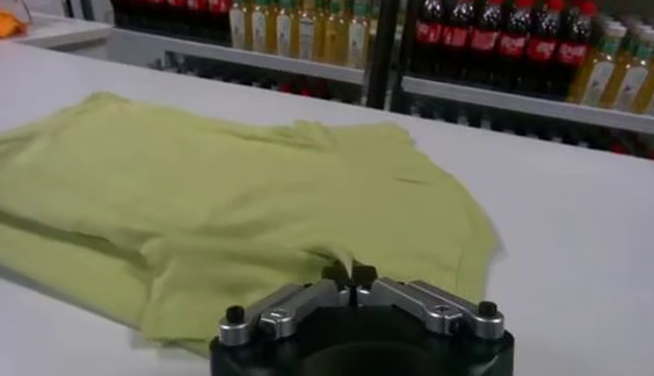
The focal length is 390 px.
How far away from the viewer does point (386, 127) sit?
546mm

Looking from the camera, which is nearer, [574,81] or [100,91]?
[100,91]

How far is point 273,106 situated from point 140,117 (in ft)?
0.592

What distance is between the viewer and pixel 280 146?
466 mm

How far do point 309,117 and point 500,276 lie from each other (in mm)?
342

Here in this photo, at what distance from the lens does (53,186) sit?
14.35 inches

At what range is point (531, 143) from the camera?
1.771 ft

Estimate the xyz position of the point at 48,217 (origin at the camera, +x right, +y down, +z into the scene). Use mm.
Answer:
(-226, 24, 317)

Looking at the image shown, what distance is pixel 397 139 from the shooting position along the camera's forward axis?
51.1cm

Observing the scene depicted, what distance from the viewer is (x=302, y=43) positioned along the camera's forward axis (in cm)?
110.5

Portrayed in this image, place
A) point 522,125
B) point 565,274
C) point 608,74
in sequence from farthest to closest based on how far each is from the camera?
point 522,125, point 608,74, point 565,274

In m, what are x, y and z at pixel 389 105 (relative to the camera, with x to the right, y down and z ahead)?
(0.166, -0.221, 1.023)

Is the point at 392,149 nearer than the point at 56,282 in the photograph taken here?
No

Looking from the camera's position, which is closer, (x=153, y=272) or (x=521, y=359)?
(x=521, y=359)

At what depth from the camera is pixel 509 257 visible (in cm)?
32.9

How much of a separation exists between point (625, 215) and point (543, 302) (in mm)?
200

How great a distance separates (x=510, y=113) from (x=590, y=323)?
1068 mm

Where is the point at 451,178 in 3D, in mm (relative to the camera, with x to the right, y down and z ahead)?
(143, -11, 436)

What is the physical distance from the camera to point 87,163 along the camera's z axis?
0.407 meters

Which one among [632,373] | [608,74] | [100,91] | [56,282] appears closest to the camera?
[632,373]

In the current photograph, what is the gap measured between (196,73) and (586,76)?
1193 mm

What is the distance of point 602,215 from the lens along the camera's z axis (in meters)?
0.395

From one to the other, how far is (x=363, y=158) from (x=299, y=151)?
0.076 meters
